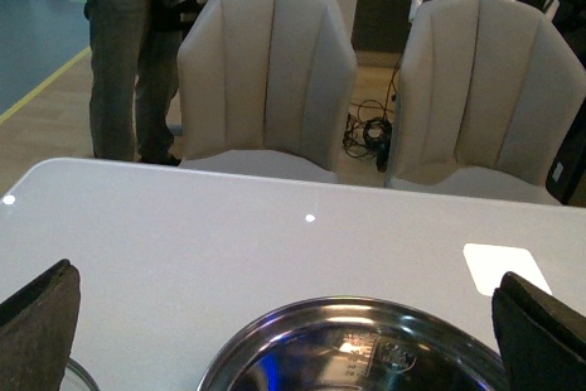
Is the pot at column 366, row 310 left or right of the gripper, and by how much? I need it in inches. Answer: right by 4
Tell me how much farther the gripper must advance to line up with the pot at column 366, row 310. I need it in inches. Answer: 8
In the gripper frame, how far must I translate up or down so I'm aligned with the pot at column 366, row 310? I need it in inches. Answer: down by 8
